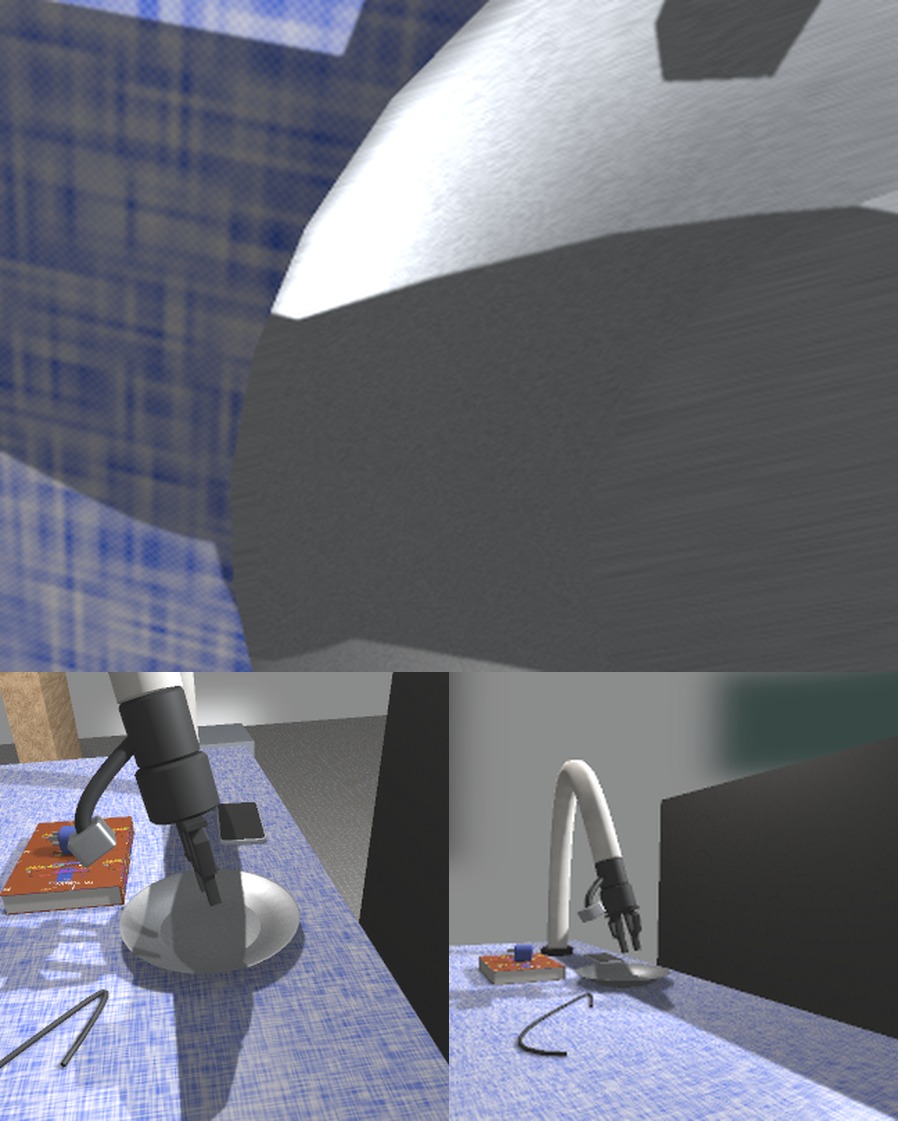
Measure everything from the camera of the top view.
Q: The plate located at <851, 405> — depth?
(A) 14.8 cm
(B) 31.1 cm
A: (A)
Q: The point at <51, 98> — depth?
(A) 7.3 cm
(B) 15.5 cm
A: (B)
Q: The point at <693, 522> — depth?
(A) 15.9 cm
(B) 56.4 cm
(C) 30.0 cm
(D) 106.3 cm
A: (A)
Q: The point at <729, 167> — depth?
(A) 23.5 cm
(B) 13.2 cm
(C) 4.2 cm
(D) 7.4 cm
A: (B)
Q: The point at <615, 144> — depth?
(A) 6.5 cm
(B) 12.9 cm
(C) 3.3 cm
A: (B)
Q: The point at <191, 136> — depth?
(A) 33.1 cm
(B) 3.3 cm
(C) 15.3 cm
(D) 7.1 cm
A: (C)
